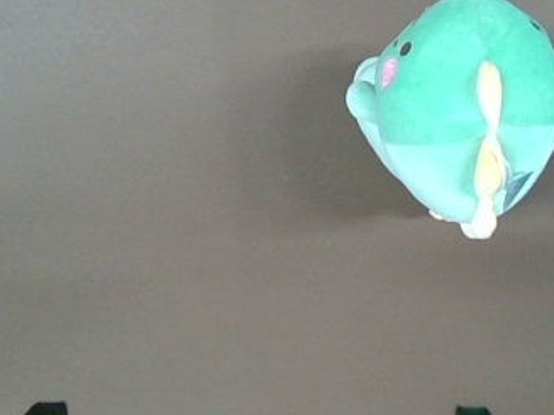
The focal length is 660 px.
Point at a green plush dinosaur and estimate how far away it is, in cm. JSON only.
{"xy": [459, 105], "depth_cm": 32.9}
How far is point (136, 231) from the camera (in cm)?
53.7
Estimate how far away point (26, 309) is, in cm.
55.6
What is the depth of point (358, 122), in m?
0.510
